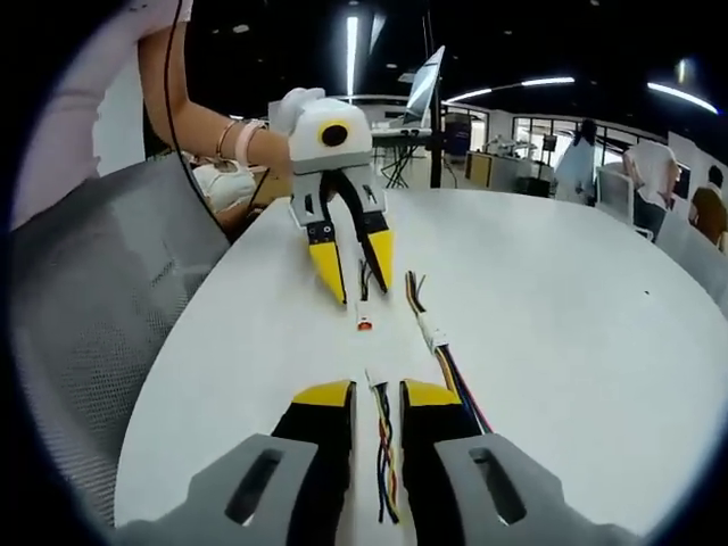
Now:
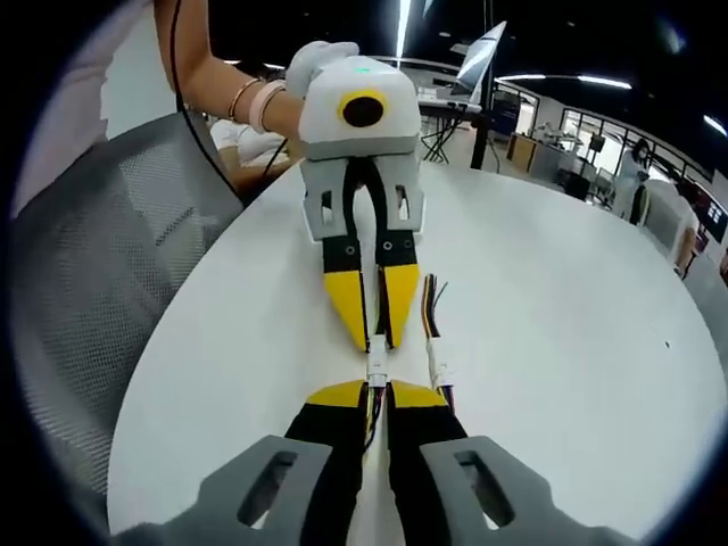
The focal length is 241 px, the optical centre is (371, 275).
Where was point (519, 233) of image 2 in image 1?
[483, 231]
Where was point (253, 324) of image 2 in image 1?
[257, 332]
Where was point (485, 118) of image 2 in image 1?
[437, 139]
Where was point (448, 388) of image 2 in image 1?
[445, 348]
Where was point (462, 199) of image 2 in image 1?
[426, 213]
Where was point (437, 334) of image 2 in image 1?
[423, 310]
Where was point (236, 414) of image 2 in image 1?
[251, 410]
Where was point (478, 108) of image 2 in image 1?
[429, 131]
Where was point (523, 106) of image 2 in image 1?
[474, 123]
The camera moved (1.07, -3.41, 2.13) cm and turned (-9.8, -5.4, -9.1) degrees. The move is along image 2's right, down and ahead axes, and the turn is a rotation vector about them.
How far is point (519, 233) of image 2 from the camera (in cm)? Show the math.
Same point in image 1: (483, 231)
Lens distortion: too large to triangulate
Estimated depth ≈ 27.6 cm
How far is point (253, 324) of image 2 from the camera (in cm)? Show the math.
Same point in image 1: (257, 332)
Lens distortion: too large to triangulate
Estimated depth ≈ 15.4 cm
